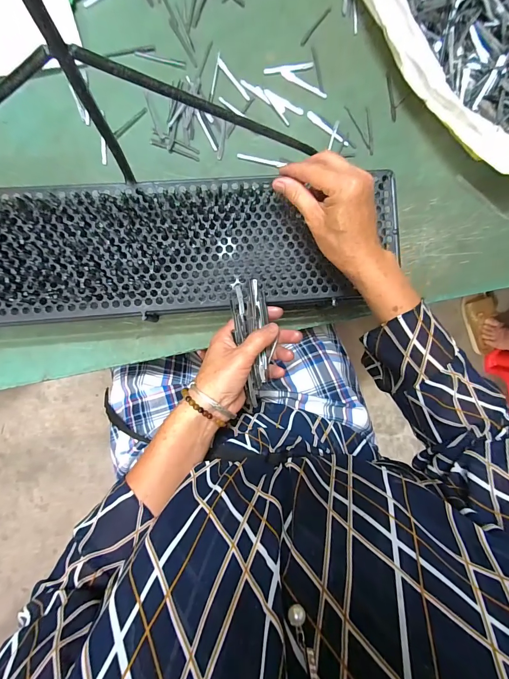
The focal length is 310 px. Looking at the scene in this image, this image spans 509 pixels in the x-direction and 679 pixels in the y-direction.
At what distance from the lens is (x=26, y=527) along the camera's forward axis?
1006mm

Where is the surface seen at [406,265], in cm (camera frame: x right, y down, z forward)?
(21.5, -10.5, 44.6)

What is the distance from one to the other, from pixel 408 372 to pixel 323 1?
0.51 m

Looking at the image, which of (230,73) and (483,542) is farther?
(230,73)

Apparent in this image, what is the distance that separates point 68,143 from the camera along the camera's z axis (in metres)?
0.41

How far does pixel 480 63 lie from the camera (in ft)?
1.35

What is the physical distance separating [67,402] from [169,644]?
0.99 m

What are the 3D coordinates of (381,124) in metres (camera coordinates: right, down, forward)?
(0.178, -0.301, 0.441)

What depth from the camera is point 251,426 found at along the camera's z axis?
0.38 metres

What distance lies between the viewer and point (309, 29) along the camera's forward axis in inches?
16.93

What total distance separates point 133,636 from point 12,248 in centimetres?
35.7

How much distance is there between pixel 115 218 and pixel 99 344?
161 millimetres

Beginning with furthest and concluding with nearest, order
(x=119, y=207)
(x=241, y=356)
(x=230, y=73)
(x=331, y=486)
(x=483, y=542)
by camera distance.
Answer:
(x=230, y=73) → (x=119, y=207) → (x=241, y=356) → (x=331, y=486) → (x=483, y=542)

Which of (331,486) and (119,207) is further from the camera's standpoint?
(119,207)

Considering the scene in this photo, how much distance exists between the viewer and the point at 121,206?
34.4 centimetres

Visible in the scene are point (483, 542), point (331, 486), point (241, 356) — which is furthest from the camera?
point (241, 356)

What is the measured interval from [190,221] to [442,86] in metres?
0.36

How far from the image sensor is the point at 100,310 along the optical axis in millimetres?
345

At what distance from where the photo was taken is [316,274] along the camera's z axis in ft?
1.19

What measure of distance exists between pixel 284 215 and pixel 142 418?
338 millimetres

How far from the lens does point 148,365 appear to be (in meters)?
0.48

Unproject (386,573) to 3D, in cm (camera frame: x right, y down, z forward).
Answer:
(8.4, 15.0, 20.1)

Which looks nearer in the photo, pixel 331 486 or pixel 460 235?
pixel 331 486
